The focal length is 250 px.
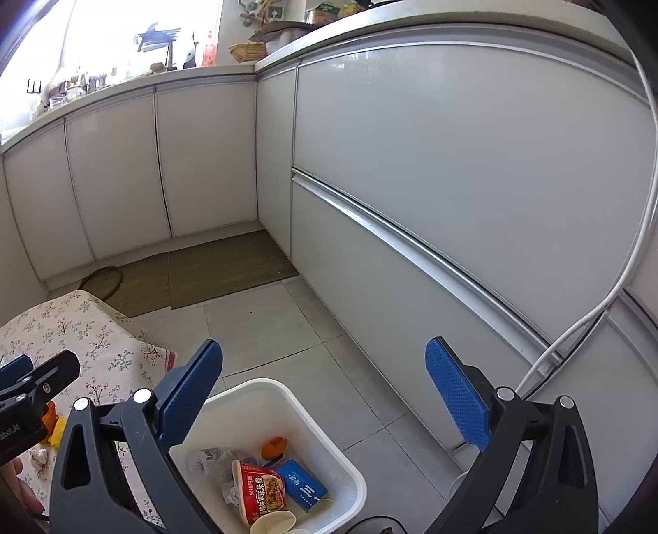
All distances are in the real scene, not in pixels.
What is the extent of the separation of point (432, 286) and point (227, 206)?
36.56 inches

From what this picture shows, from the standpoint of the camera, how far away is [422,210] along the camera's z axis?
0.33 meters

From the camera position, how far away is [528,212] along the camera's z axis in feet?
0.63

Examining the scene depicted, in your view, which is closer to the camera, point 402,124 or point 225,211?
point 402,124

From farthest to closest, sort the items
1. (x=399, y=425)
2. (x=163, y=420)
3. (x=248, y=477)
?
1. (x=399, y=425)
2. (x=248, y=477)
3. (x=163, y=420)

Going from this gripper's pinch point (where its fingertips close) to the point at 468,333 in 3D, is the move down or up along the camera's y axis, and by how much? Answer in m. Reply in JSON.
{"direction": "down", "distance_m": 0.048}

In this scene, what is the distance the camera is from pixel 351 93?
0.38 m

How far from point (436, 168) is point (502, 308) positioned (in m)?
0.19

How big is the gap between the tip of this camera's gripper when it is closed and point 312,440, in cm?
24.3

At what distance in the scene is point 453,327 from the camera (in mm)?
319

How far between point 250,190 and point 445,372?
107.7 cm

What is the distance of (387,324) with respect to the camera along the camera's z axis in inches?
18.21

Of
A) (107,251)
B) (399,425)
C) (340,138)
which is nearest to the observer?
(340,138)

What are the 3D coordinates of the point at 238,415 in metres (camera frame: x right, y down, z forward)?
(-0.126, 0.213, 0.316)

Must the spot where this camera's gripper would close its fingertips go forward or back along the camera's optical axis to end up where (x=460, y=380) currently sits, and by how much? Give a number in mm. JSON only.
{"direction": "back", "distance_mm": 55}

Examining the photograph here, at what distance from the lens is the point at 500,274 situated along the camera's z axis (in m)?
0.24

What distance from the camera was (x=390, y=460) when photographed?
425mm

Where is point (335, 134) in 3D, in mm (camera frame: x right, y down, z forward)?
(24, -273, 454)

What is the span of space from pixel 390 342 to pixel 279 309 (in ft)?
1.39

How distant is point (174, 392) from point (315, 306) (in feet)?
2.45

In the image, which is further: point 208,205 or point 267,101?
point 208,205

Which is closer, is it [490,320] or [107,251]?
[490,320]

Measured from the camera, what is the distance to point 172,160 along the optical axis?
0.78 metres

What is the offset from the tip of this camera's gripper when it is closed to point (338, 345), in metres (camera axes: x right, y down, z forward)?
(0.040, 0.172, 0.561)

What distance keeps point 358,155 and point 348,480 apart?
1.627 feet

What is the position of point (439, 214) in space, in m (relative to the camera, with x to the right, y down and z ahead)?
(0.152, -0.075, 0.306)

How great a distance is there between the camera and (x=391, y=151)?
34.6 cm
